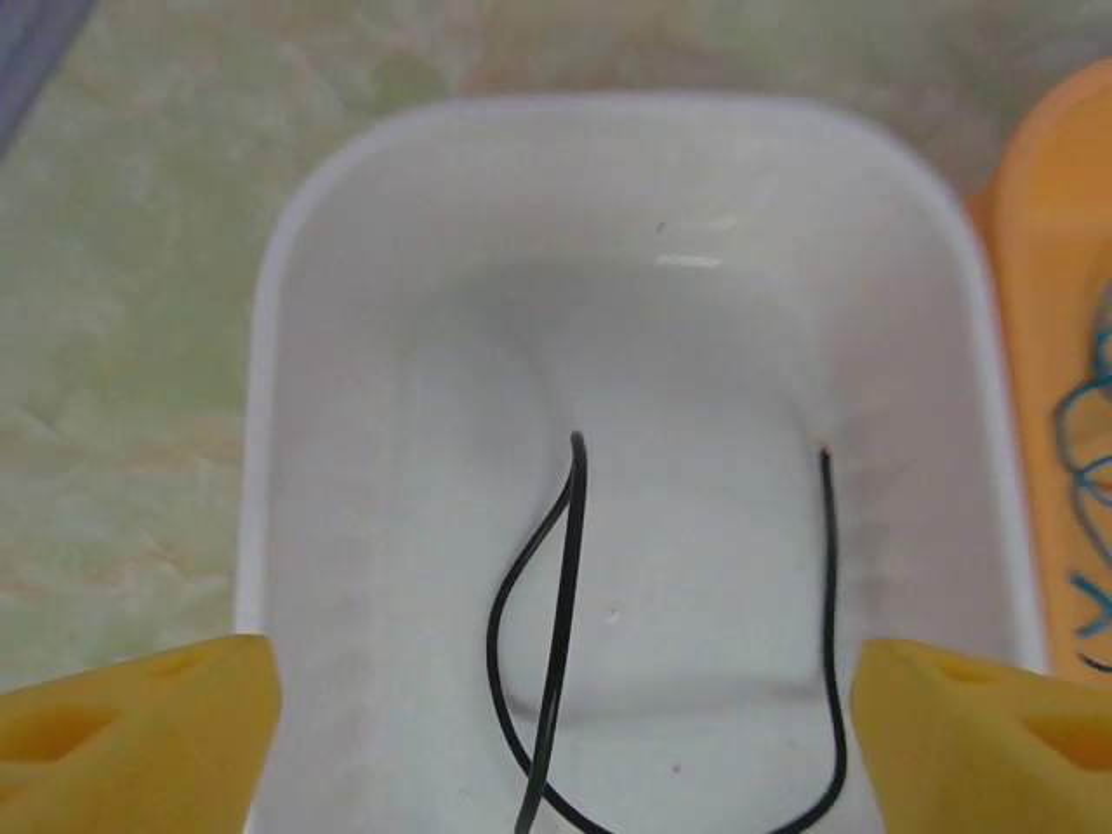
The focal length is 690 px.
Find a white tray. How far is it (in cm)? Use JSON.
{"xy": [704, 282], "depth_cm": 21.3}
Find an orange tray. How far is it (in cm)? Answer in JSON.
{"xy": [1045, 216], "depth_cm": 21.5}
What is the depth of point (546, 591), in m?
0.198
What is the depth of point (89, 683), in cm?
7.5
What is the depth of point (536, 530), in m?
0.202
